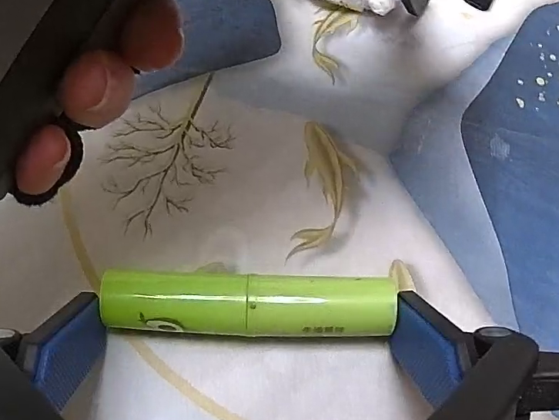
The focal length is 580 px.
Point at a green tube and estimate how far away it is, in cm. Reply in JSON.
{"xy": [135, 299], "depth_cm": 14.7}
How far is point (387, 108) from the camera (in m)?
0.204
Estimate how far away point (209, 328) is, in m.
0.148
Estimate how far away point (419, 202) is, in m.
0.183
